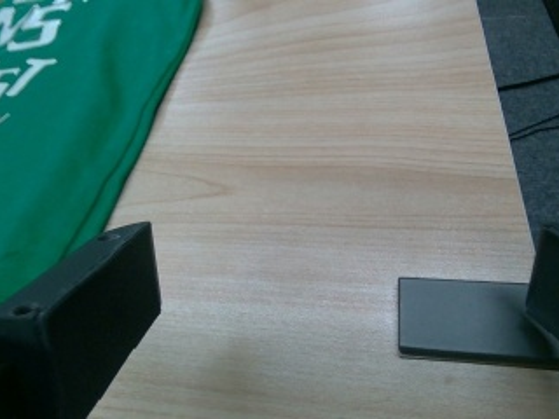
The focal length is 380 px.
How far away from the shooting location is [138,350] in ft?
0.385

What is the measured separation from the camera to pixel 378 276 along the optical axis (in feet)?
0.368

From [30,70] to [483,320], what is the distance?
0.798 feet

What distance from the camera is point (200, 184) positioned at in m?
0.150

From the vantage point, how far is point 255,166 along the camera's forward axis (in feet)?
0.487

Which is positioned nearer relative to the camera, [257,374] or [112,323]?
[112,323]

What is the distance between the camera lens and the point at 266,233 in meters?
0.131

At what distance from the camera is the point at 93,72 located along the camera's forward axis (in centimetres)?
19.9

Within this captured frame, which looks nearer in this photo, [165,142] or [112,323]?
[112,323]

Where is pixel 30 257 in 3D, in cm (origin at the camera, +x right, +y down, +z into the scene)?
(-9.1, 1.8, 14.5)

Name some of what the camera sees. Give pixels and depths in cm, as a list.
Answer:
- small flat black plate (469,318): 9.8 cm

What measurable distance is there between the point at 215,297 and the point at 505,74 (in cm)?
114.1

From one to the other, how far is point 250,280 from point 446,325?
0.195 feet

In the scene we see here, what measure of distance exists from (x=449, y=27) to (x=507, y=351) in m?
0.146

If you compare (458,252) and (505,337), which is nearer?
(505,337)

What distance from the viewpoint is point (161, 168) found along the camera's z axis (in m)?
0.160

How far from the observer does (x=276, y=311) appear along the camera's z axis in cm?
11.4

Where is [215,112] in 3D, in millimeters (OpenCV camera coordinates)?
(-28, -43, 173)
